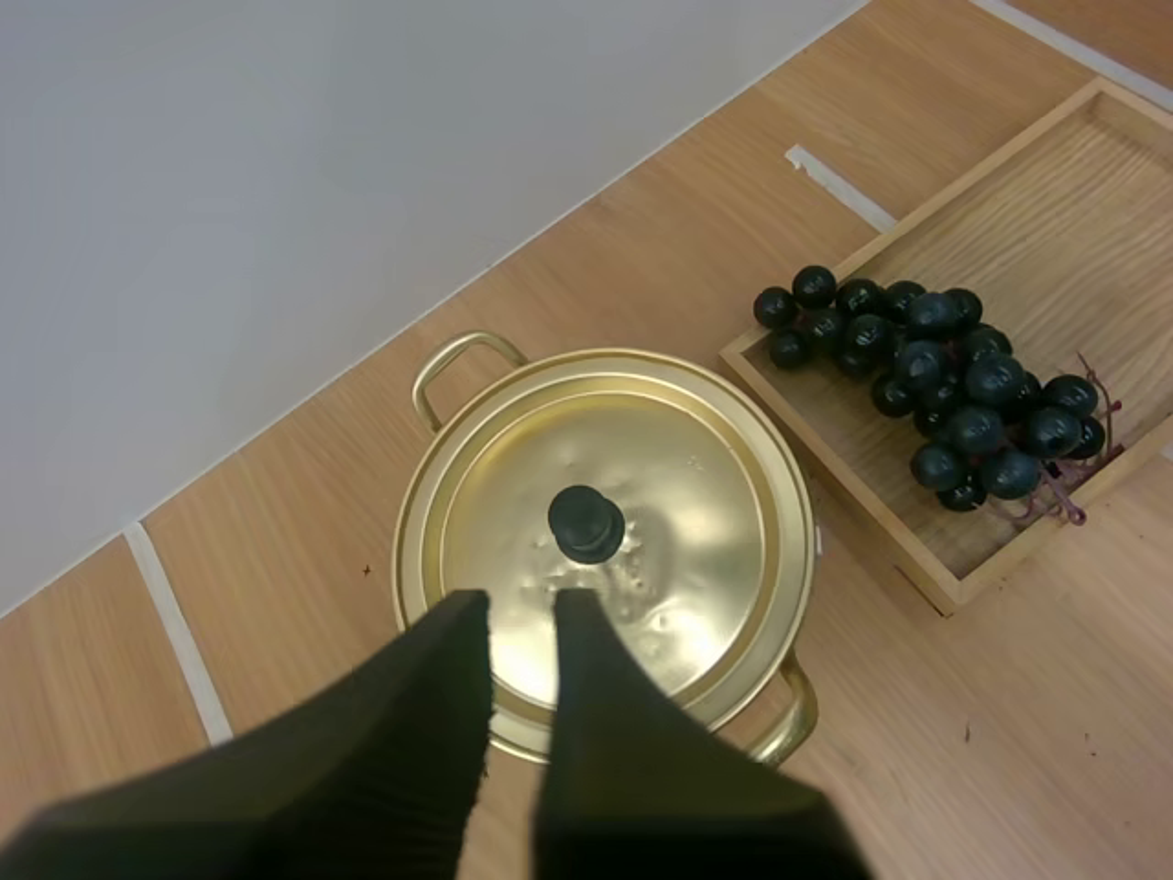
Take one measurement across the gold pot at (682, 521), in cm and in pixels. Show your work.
Real span ≈ 17.0 cm
Edge pixels: (395, 544), (815, 551)
Apparent span = √((815 - 395)² + (551 - 544)²) = 420 px
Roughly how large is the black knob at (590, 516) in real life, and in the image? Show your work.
Real span ≈ 2.5 cm
Edge pixels: (564, 552), (605, 497)
Apparent span = √((605 - 564)² + (552 - 497)²) = 69 px
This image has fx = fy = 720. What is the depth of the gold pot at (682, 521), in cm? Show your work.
Depth = focal length × real span / apparent span = 720 × 17.0 / 420 = 29.1 cm
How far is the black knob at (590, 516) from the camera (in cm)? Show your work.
Depth = focal length × real span / apparent span = 720 × 2.5 / 69 = 26.1 cm
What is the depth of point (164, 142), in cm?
27.7
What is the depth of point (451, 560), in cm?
30.0
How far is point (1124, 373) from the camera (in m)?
0.333
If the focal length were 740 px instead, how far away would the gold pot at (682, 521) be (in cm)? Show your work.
Depth = focal length × real span / apparent span = 740 × 17.0 / 420 = 30.0 cm
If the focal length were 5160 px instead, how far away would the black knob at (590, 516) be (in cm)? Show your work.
Depth = focal length × real span / apparent span = 5160 × 2.5 / 69 = 187.0 cm
